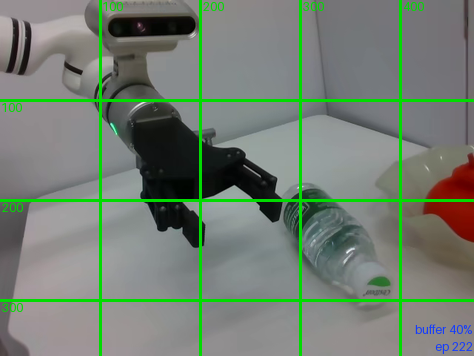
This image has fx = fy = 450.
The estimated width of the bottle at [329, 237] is 6.0 centimeters.
